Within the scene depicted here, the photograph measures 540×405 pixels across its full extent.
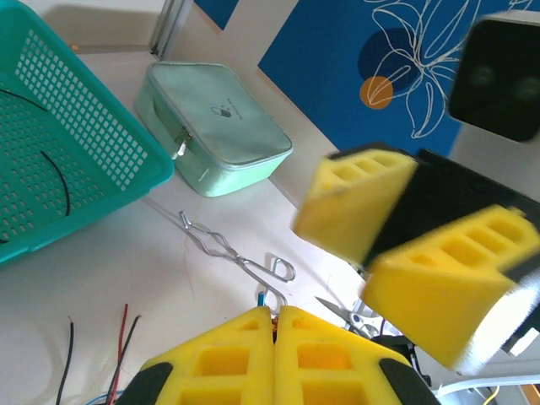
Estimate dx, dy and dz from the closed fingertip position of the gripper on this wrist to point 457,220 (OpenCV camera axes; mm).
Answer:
(81, -27, 52)

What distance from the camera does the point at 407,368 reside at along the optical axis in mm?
63

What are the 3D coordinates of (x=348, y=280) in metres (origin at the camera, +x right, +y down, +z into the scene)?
(0.156, 0.158, 0.666)

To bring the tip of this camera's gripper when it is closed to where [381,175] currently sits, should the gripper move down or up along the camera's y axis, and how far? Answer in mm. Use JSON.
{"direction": "up", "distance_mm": 45}

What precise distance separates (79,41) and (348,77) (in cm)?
53.2

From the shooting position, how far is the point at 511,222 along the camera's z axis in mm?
111

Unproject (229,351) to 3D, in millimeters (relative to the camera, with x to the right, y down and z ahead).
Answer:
(-9, 33, 72)

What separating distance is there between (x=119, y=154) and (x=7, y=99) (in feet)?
0.619

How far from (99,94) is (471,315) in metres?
0.495

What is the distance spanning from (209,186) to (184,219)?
0.248 ft

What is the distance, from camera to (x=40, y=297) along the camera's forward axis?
0.363 metres

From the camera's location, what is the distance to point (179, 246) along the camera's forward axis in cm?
49.8

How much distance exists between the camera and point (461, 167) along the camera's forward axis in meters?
0.147

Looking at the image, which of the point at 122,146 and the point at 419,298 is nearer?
the point at 419,298

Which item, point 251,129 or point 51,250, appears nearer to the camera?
point 51,250

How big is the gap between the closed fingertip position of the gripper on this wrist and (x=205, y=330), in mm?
391

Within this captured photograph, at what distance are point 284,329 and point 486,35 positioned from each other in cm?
13.5

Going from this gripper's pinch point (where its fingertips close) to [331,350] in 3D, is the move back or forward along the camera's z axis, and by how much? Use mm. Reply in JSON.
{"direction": "back", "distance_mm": 21}

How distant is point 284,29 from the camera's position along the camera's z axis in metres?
0.656

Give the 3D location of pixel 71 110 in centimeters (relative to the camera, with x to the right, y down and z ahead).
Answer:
(-28.9, -13.2, 47.7)

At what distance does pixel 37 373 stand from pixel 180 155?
0.345 m

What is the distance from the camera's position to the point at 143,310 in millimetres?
416

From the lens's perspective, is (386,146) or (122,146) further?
(122,146)

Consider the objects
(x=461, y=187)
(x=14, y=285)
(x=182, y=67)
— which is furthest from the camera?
(x=182, y=67)

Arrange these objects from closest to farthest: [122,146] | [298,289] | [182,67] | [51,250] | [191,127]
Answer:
[51,250]
[122,146]
[191,127]
[298,289]
[182,67]

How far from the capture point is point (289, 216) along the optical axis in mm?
682

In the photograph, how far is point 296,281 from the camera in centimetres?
58.7
